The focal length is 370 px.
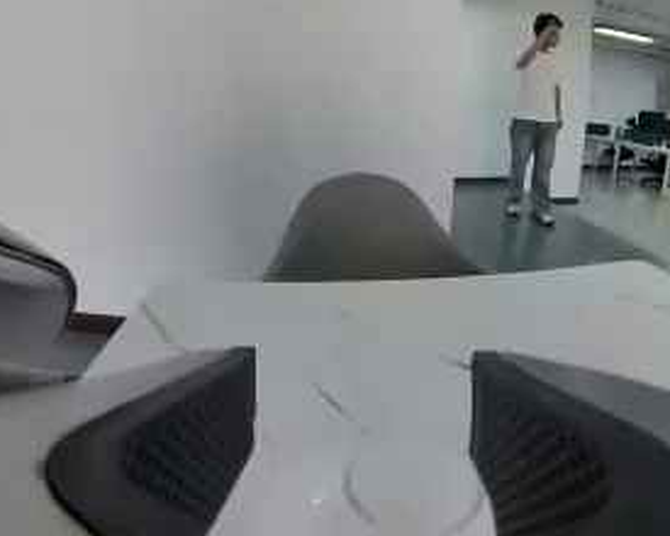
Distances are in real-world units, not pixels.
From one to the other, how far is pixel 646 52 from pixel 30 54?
748.0 cm

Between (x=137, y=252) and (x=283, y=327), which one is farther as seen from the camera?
(x=137, y=252)

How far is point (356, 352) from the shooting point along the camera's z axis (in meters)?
0.346

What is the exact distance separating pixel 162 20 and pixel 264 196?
0.689 m

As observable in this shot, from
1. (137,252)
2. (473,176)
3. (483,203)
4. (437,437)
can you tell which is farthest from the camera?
(473,176)

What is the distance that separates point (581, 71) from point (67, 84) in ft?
16.148

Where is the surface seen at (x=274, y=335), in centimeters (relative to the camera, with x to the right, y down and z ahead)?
(-5.9, 6.6, 36.4)

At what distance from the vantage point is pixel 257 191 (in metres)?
1.211

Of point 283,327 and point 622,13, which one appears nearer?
point 283,327

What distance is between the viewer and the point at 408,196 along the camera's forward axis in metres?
0.761

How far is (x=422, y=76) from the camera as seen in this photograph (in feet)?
3.480

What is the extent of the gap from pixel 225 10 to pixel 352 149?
0.621 metres

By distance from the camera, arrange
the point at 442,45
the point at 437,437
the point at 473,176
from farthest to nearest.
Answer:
1. the point at 473,176
2. the point at 442,45
3. the point at 437,437

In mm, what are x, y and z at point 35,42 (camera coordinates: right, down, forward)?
(-1107, -745, 945)

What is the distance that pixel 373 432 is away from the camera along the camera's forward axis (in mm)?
267

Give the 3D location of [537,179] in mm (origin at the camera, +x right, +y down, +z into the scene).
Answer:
(1726, -696, 2815)

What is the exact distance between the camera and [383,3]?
959mm

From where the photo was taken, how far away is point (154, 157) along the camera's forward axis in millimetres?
1152

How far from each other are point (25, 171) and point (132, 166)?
1.601ft

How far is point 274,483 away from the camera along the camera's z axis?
0.230m

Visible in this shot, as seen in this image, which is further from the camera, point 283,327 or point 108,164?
point 108,164

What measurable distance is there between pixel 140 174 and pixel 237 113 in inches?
16.50

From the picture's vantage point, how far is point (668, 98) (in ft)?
14.535
